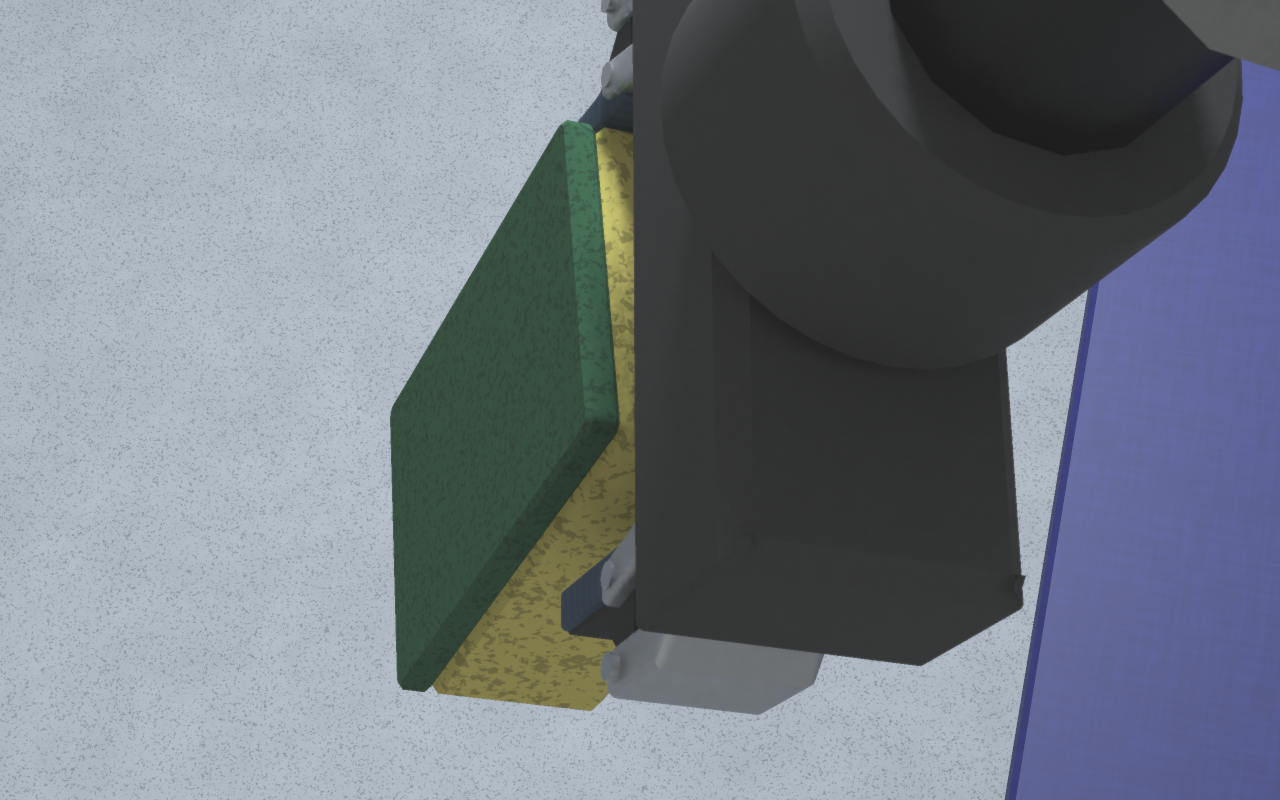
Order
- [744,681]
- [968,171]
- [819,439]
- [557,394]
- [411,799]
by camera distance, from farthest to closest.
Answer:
[411,799]
[557,394]
[744,681]
[819,439]
[968,171]

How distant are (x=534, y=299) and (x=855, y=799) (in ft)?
3.716

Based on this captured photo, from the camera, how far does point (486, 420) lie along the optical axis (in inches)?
17.87

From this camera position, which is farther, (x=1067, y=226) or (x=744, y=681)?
(x=744, y=681)

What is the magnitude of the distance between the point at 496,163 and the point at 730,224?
146.1cm

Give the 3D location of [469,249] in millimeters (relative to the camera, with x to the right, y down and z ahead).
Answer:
(-117, -104, 1755)

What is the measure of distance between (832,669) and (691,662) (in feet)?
3.960

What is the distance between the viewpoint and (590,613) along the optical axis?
1.362 feet

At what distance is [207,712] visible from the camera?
5.149 feet

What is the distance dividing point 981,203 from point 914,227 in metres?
0.010

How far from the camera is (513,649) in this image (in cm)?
46.8

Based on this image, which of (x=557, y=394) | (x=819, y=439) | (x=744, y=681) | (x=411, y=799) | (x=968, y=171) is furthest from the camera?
(x=411, y=799)

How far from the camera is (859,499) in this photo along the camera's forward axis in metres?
0.349

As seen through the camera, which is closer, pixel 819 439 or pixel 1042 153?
pixel 1042 153

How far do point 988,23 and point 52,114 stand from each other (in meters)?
1.593

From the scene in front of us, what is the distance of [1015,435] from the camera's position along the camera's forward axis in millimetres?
1669

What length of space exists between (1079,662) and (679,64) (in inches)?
16.51

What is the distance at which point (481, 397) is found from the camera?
459 millimetres

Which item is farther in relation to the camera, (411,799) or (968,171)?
(411,799)

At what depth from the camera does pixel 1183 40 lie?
29.9cm

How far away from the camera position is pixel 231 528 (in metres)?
1.639

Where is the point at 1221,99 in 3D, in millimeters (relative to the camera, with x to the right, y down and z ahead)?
(77, -40, 339)

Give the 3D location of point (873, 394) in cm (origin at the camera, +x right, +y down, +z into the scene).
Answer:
(3.3, -0.1, 35.7)
